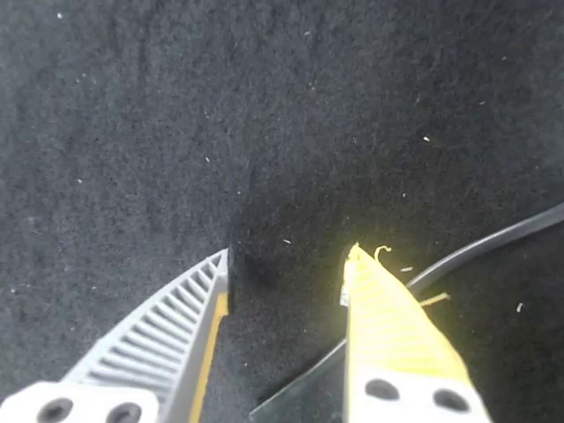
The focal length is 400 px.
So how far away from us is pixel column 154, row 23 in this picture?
roughly 0.120 metres

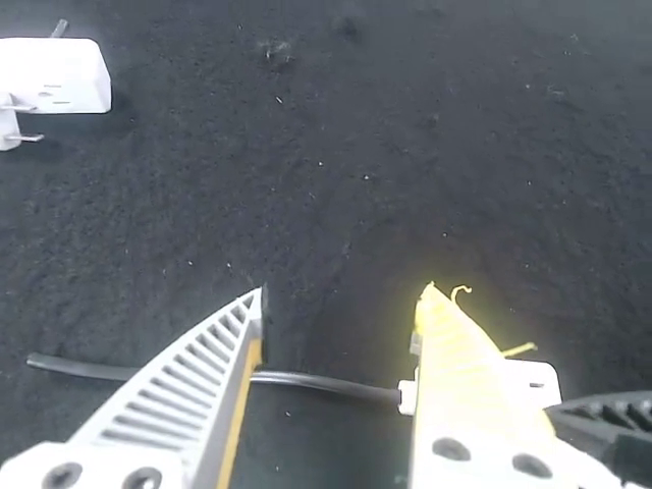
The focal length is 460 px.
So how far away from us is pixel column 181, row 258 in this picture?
roughly 0.192 metres

